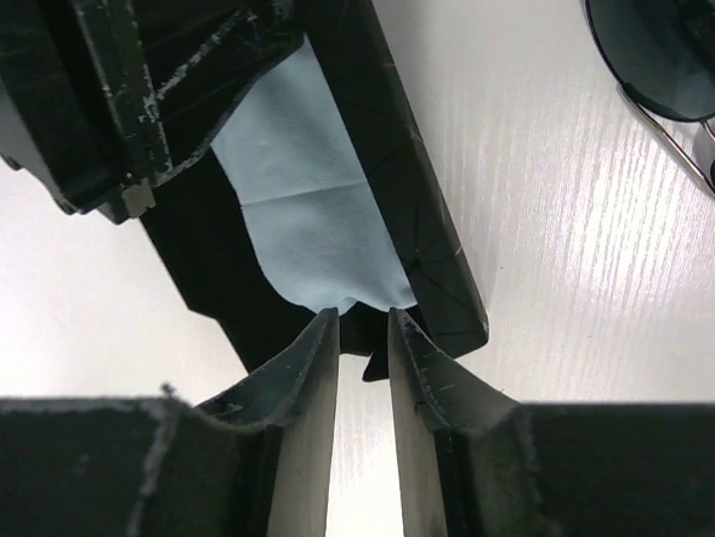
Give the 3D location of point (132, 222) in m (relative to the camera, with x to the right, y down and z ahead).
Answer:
(-0.107, -0.022, 0.228)

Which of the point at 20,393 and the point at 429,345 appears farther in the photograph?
the point at 20,393

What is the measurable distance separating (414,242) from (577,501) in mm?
136

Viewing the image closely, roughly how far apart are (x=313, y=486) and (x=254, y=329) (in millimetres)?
133

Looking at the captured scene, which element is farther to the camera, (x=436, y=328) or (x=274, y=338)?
(x=274, y=338)

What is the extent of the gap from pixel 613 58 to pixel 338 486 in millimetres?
228

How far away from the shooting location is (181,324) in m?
0.241

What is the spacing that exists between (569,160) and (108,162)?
147mm

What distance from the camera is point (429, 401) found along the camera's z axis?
3.07 inches

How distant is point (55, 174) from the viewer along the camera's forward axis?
98 mm

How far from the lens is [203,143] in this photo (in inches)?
5.30

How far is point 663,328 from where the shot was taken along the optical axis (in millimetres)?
179

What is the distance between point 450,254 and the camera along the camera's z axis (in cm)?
16.3

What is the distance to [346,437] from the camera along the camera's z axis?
237 millimetres

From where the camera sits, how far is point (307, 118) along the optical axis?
0.174 metres

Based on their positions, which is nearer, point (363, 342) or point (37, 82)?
point (37, 82)

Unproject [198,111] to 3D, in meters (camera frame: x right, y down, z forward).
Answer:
(-0.045, -0.044, 0.134)
